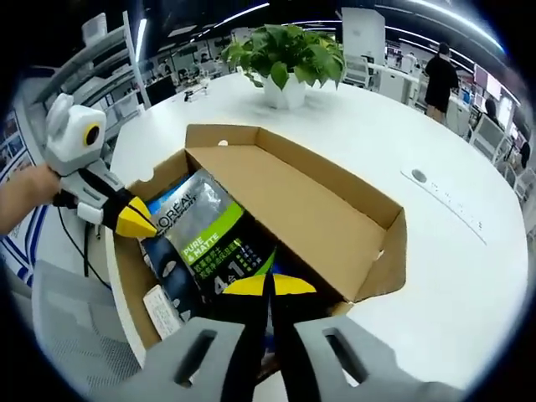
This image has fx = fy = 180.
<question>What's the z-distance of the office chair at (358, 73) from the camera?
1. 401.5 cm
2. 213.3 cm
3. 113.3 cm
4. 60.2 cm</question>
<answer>2.</answer>
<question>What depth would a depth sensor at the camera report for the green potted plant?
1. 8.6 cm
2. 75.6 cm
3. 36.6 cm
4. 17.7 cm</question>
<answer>3.</answer>
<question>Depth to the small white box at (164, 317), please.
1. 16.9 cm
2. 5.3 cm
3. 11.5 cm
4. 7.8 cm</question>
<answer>3.</answer>
